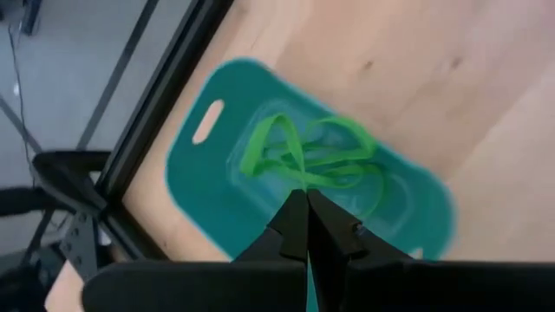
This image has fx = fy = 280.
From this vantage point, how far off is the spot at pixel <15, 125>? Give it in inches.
76.1
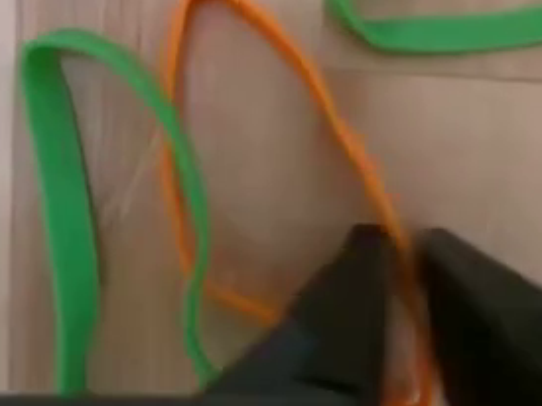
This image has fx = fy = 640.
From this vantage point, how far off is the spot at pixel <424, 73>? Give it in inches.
3.9
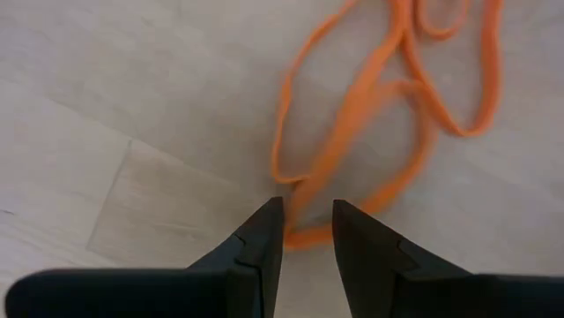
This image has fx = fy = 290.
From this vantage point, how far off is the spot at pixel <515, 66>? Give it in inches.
4.2
